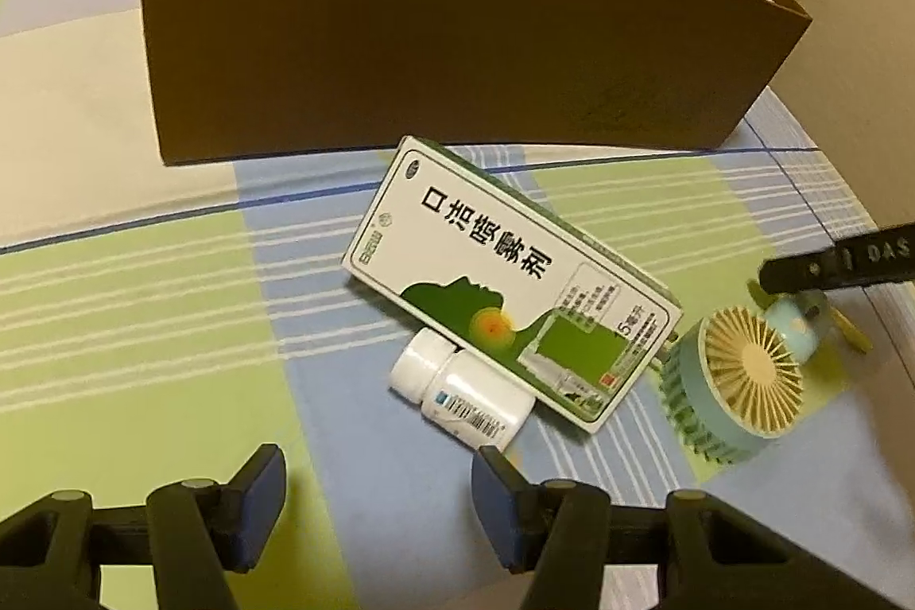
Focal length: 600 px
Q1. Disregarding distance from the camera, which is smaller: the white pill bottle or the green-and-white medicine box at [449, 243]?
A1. white pill bottle

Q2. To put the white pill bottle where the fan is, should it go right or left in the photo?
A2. right

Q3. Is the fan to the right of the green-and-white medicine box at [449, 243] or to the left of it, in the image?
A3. right

